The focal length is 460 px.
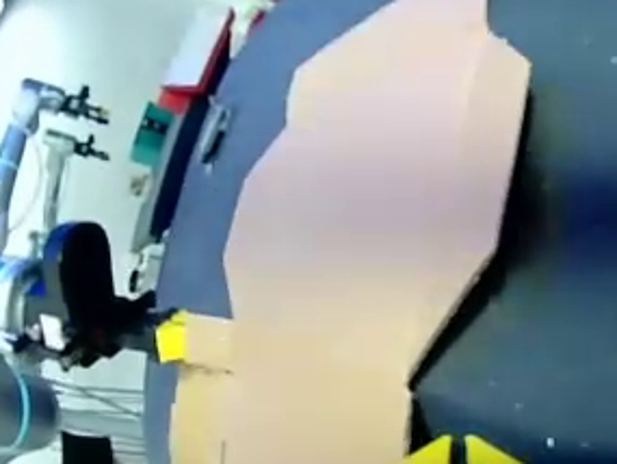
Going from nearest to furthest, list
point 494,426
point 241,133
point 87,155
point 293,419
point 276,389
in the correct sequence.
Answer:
point 494,426, point 293,419, point 276,389, point 241,133, point 87,155

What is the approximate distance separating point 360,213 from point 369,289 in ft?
0.122

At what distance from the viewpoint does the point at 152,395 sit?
0.626m

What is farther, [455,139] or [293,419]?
[293,419]

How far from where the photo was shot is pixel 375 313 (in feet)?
0.543

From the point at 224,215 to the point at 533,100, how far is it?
0.347 metres

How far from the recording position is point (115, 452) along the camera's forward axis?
78.14 inches

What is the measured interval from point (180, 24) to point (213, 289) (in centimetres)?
346.7

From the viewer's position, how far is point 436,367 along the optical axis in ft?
0.433

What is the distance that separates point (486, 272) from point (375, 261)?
0.184ft

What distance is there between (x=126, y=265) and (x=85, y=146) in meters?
1.193

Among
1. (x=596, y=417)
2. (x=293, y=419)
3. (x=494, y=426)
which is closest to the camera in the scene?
(x=596, y=417)

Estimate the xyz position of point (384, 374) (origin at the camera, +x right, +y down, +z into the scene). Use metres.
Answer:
(0.025, 0.049, 0.151)

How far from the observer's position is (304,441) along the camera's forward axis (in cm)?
19.1

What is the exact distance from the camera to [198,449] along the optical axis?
327 millimetres

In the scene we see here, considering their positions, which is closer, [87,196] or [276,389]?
[276,389]

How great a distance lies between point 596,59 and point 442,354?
0.336ft

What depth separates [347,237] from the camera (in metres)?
0.200

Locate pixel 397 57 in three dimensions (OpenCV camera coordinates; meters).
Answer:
(0.039, -0.085, 0.208)

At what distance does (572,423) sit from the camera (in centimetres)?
8.5

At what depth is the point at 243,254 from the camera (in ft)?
1.035

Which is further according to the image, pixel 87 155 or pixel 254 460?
pixel 87 155

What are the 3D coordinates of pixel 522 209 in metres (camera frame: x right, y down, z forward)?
(0.060, -0.007, 0.118)
